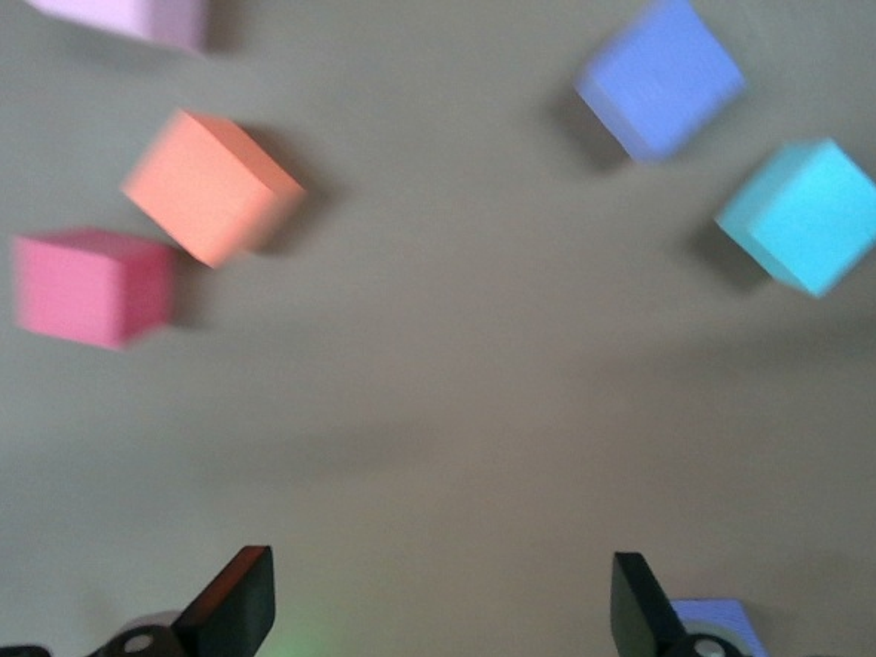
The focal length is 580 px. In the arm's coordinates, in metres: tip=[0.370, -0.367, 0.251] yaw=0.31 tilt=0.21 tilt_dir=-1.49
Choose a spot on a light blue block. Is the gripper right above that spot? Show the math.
Light blue block: at (809, 214)
Where the gripper would land: (482, 343)
Gap right in the image ~ 0.188 m
Gap up in the image ~ 0.090 m
Image right, in the arm's axes = (cos(yaw), sin(yaw)) = (cos(0.31), sin(0.31)) = (0.952, 0.305)
Image up, in the arm's axes = (-sin(yaw), cos(yaw)) = (-0.305, 0.952)
Move = gap right * image right + gap up * image up = 0.188 * (0.952, 0.305) + 0.090 * (-0.305, 0.952) = (0.152, 0.143) m
Goal = tip + move = (0.370, -0.367) + (0.152, 0.143) = (0.522, -0.224) m
Length of the move = sqrt(0.152**2 + 0.143**2) = 0.209 m
Lined up (within 0.02 m)? 0.209 >= 0.02, so no
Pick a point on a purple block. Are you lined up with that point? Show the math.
Purple block: at (661, 77)
Where the gripper would land: (482, 343)
Gap right in the image ~ 0.101 m
Gap up in the image ~ 0.161 m
Image right, in the arm's axes = (cos(yaw), sin(yaw)) = (cos(0.31), sin(0.31)) = (0.952, 0.305)
Image up, in the arm's axes = (-sin(yaw), cos(yaw)) = (-0.305, 0.952)
Move = gap right * image right + gap up * image up = 0.101 * (0.952, 0.305) + 0.161 * (-0.305, 0.952) = (0.047, 0.184) m
Goal = tip + move = (0.370, -0.367) + (0.047, 0.184) = (0.417, -0.183) m
Length of the move = sqrt(0.047**2 + 0.184**2) = 0.190 m
Lined up (within 0.02 m)? 0.190 >= 0.02, so no
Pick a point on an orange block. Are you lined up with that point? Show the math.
Orange block: at (205, 181)
Where the gripper would land: (482, 343)
Gap right in the image ~ -0.153 m
Gap up in the image ~ 0.115 m
Image right, in the arm's axes = (cos(yaw), sin(yaw)) = (cos(0.31), sin(0.31)) = (0.952, 0.305)
Image up, in the arm's axes = (-sin(yaw), cos(yaw)) = (-0.305, 0.952)
Move = gap right * image right + gap up * image up = -0.153 * (0.952, 0.305) + 0.115 * (-0.305, 0.952) = (-0.181, 0.063) m
Goal = tip + move = (0.370, -0.367) + (-0.181, 0.063) = (0.189, -0.304) m
Length of the move = sqrt((-0.181)**2 + 0.063**2) = 0.192 m
Lined up (within 0.02 m)? 0.192 >= 0.02, so no
